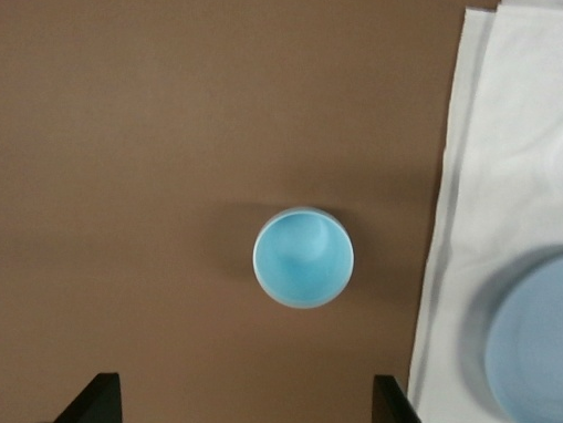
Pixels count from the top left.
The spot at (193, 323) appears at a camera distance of 41.6cm.
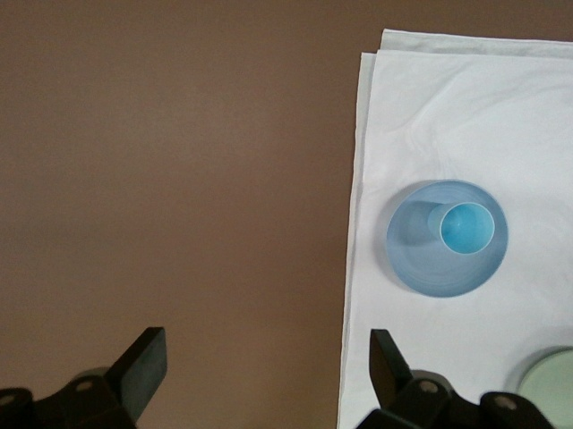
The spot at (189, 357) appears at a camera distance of 63.9cm.
